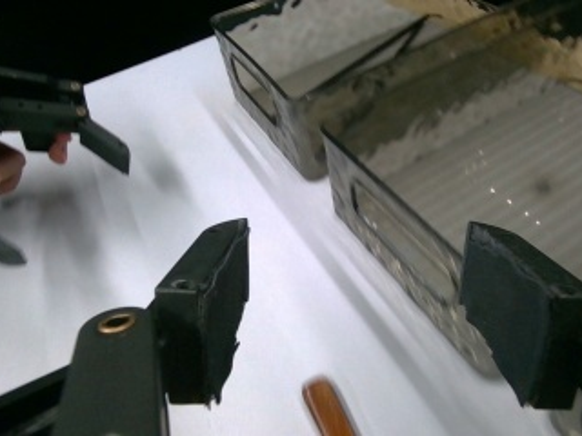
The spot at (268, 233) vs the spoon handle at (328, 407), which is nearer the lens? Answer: the spoon handle at (328, 407)
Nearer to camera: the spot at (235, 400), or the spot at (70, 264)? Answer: the spot at (235, 400)
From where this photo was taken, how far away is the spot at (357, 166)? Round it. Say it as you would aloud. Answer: twenty centimetres
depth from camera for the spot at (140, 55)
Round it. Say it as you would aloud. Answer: fifty-four centimetres
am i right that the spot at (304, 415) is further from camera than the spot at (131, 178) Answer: nope
